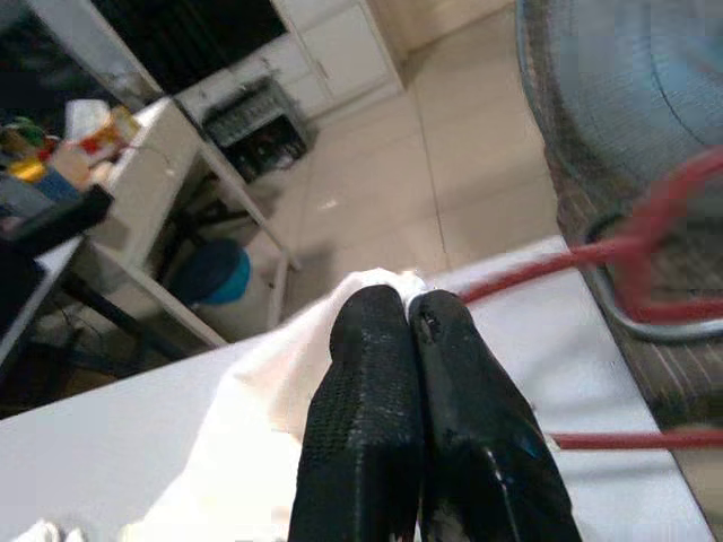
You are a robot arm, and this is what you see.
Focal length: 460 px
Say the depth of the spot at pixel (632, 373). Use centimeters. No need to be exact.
28 cm

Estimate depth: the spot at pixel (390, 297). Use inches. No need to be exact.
3 in

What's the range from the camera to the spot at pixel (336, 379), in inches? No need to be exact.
3 in

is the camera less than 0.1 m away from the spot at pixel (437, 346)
yes

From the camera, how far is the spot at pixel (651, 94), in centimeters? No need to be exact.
42 cm

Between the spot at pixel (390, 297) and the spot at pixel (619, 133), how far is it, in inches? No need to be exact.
18 in

